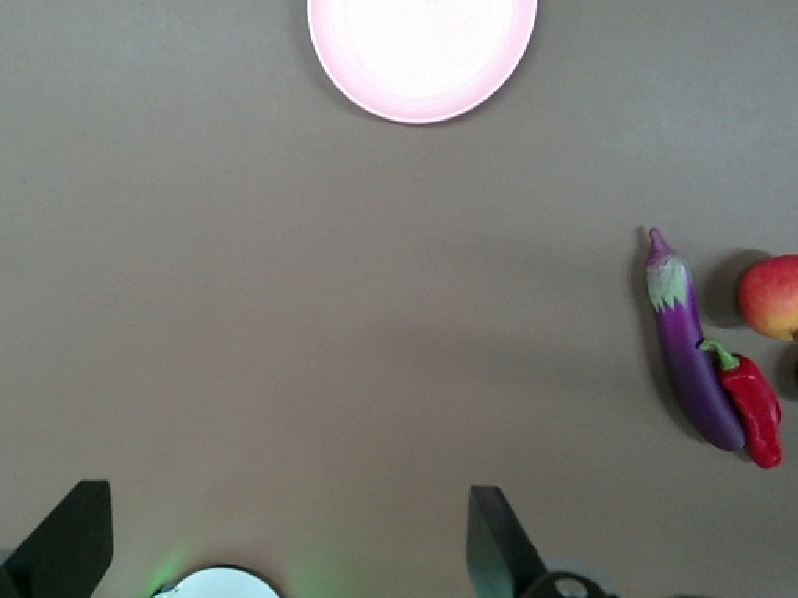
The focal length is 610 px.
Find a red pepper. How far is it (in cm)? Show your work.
Pixel: (753, 398)
Edges: (734, 405), (771, 388)
Apparent size = sqrt((771 - 734)^2 + (405 - 388)^2) = 41 px
Real size: about 3.8 cm
Distance from the camera = focal length * real size / apparent size = 610 * 3.8 / 41 = 56.5 cm
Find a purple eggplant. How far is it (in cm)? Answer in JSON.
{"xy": [701, 395], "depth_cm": 59.4}
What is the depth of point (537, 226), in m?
0.59
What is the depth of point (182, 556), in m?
0.71
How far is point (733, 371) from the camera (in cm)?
59.1
